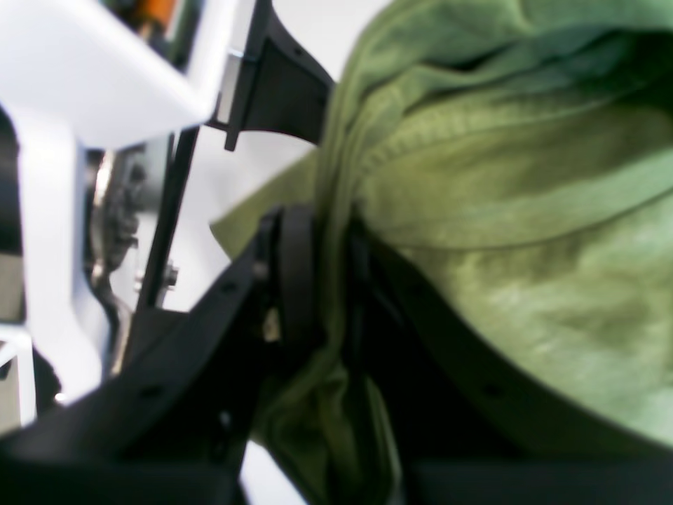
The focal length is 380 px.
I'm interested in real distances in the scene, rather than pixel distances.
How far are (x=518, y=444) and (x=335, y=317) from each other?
55 millimetres

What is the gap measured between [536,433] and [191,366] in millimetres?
52

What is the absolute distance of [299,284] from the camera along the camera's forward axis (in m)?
0.092

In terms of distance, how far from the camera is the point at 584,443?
50mm

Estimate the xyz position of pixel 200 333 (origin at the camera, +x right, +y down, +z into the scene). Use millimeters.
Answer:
(-25, 15, 70)

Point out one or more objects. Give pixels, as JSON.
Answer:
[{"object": "T-shirt", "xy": [547, 232]}]

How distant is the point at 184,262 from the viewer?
265mm

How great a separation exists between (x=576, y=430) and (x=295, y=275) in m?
0.061

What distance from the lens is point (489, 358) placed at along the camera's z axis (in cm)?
6.5

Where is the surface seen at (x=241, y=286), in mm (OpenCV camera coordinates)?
(-21, 7, 84)

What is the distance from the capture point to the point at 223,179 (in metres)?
0.272

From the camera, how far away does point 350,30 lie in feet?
0.867

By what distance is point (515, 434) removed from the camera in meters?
0.050

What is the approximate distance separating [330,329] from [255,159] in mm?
196

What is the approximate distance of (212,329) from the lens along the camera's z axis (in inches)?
2.81
